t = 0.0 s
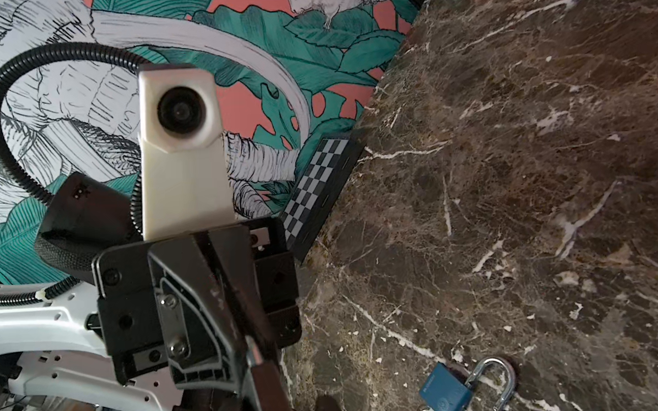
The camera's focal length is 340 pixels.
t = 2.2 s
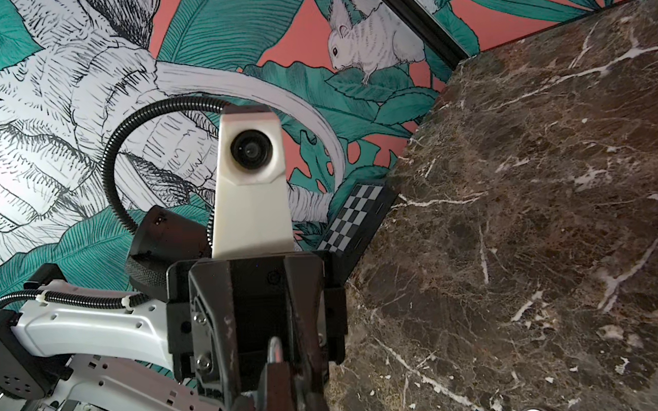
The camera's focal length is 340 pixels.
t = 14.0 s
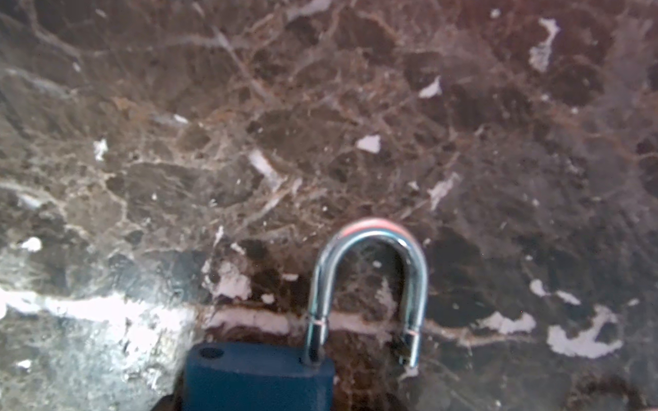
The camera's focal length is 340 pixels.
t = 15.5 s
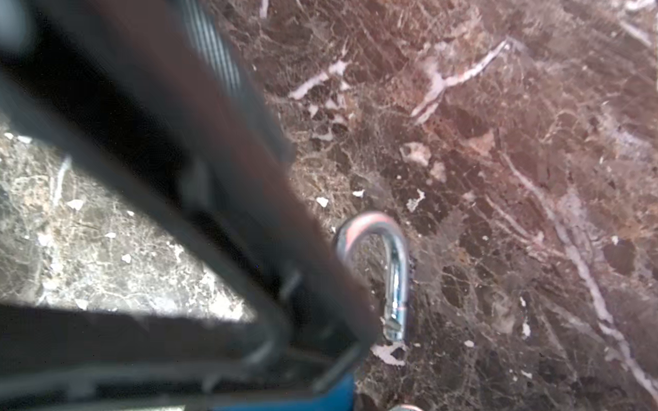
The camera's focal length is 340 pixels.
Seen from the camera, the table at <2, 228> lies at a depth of 17.4 centimetres.
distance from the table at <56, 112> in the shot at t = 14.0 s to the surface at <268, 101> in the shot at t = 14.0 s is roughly 5.6 centimetres
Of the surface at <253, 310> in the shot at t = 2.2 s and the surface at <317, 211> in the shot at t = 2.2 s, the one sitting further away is the surface at <317, 211> in the shot at t = 2.2 s.
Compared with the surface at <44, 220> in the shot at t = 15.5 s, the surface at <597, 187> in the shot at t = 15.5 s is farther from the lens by 3.1 centimetres.
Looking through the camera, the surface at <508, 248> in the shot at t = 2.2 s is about 43.2 centimetres away.
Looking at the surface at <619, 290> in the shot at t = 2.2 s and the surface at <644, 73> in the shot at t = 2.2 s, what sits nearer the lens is the surface at <619, 290> in the shot at t = 2.2 s.
